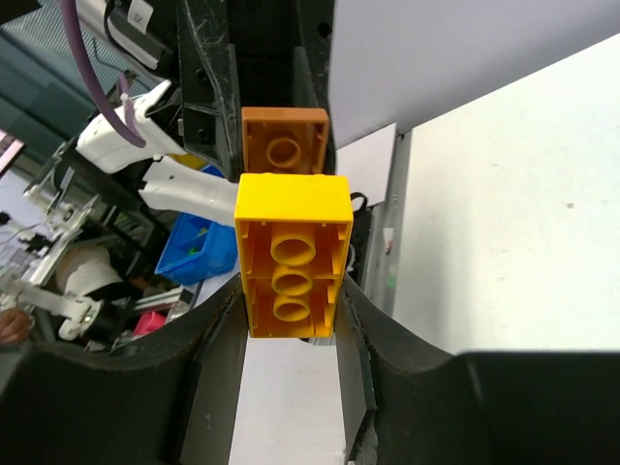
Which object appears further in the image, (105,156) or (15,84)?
(15,84)

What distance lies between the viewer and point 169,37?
0.26 meters

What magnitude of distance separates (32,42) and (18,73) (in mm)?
342

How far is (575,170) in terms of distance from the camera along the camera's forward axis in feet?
1.37

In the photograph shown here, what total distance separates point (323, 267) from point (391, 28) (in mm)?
576

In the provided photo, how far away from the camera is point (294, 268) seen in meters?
0.11

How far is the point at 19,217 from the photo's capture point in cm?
283.8

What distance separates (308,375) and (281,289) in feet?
1.43

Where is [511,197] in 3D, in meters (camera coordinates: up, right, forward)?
(0.050, 0.243, 0.456)

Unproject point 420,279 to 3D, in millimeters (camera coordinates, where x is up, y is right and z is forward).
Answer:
(-53, 141, 484)

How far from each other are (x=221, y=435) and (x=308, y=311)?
0.150 feet

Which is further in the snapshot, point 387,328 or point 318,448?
point 318,448

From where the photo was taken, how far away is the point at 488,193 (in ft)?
1.58

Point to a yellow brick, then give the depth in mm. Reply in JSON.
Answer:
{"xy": [292, 258], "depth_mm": 111}

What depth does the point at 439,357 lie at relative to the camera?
7.1cm

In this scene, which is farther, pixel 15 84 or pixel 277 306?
pixel 15 84

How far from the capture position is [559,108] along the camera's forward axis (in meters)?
0.48

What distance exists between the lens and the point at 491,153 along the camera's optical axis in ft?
1.70
